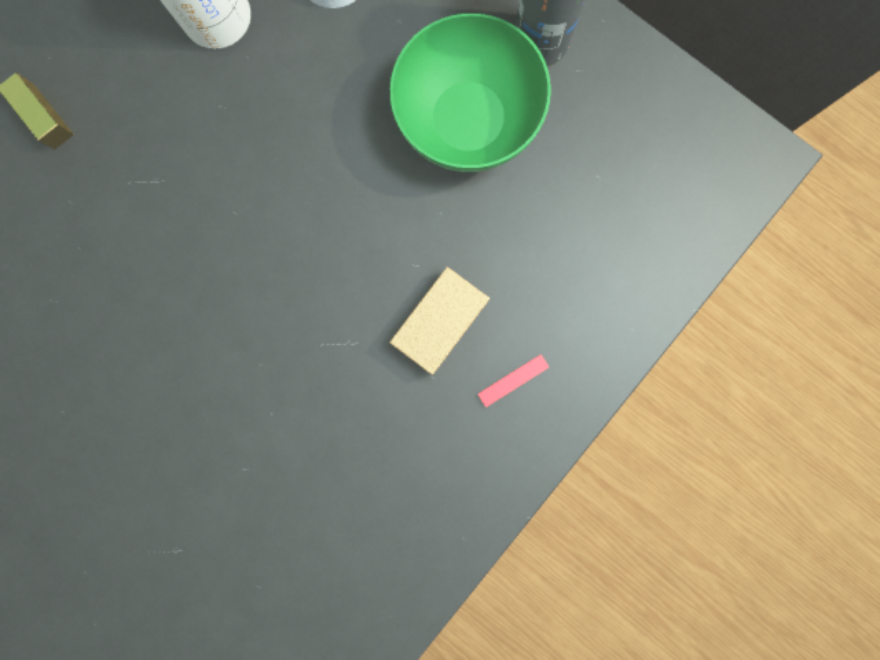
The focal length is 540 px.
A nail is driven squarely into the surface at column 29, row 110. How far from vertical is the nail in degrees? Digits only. 0
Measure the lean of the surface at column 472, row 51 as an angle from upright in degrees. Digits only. 42
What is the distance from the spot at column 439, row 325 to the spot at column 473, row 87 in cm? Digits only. 23
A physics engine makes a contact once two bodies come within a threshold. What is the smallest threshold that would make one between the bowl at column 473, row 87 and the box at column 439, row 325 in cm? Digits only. 8
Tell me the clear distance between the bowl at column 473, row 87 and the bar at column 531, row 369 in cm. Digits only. 17
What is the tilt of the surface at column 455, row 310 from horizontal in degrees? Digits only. 0
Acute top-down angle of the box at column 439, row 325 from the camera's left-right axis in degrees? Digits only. 53
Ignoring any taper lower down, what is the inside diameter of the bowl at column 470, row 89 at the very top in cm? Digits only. 13
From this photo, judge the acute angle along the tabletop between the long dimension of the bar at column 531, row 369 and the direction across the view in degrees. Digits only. 32
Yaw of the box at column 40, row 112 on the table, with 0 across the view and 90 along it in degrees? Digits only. 50
